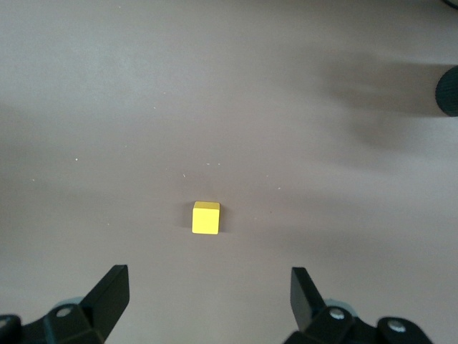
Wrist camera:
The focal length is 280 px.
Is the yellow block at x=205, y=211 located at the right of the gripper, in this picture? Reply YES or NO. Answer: NO
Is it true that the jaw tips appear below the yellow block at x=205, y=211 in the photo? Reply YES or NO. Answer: YES
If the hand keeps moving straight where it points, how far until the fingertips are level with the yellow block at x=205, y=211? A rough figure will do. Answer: About 0.36 m
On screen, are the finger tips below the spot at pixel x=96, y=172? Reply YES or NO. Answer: YES
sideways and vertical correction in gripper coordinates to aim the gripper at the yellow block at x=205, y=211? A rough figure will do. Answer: Left: 0.03 m and down: 0.05 m
